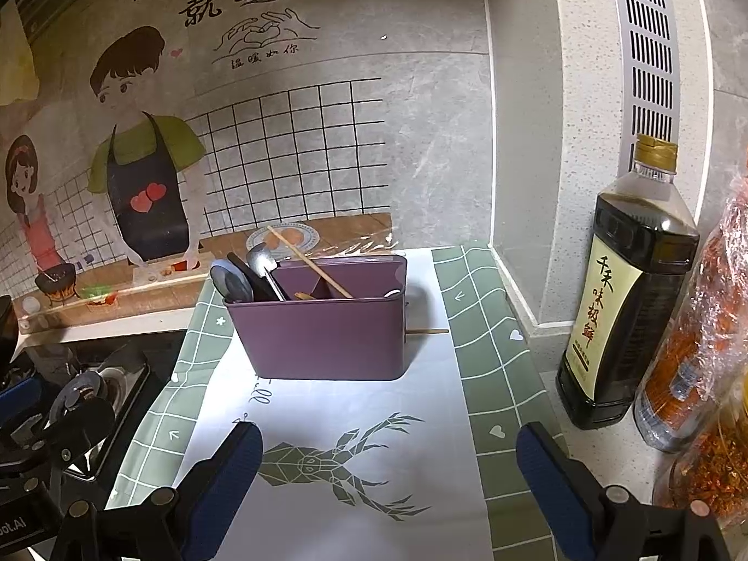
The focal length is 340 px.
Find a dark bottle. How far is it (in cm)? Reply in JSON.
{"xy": [643, 246], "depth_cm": 17.1}
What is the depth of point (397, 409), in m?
0.33
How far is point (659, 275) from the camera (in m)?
0.18
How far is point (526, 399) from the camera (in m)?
0.31
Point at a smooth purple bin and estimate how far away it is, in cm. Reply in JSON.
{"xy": [331, 340], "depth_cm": 33.2}
